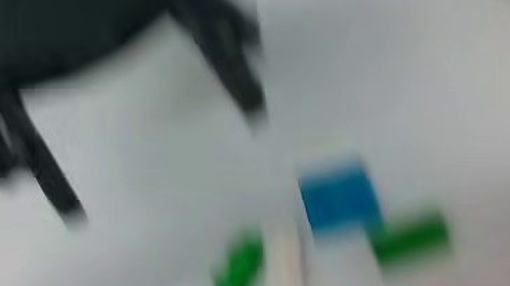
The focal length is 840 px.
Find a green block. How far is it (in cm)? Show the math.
Position in the image: (398, 242)
Opposite edges: (373, 248), (448, 229)
Span in the image = sqrt((448 - 373)**2 + (248 - 229)**2) = 77 px
Actual span ~ 3.2 cm
Distance from the camera = focal length * actual span / span in the image = 840 * 3.2 / 77 = 34.9 cm
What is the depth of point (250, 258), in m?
0.37
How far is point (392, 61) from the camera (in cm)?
42.6
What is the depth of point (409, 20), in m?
0.44
